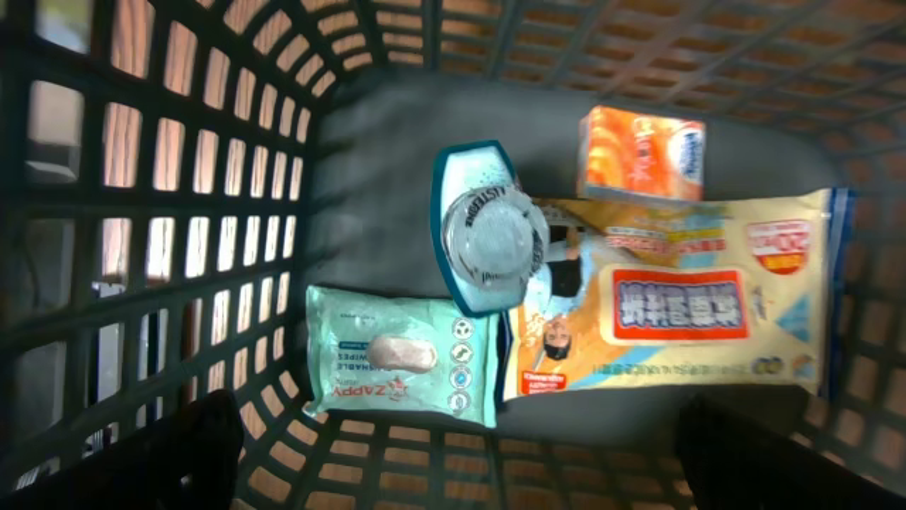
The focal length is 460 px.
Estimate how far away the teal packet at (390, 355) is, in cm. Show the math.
Real size ≈ 12.0 cm
Edges: (308, 350), (497, 363)
Size in pixels = √((497 − 308)² + (363 − 350)²) = 189 px
Depth = focal length × real size ÷ size in pixels = 460 × 12.0 ÷ 189 = 29.2 cm
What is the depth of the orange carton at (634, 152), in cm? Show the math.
Real size ≈ 7.4 cm
Edges: (581, 150), (702, 156)
Size in pixels = √((702 − 581)² + (156 − 150)²) = 121 px
Depth = focal length × real size ÷ size in pixels = 460 × 7.4 ÷ 121 = 28.1 cm
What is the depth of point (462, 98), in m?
0.296
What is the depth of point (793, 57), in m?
0.206
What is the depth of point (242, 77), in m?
0.201
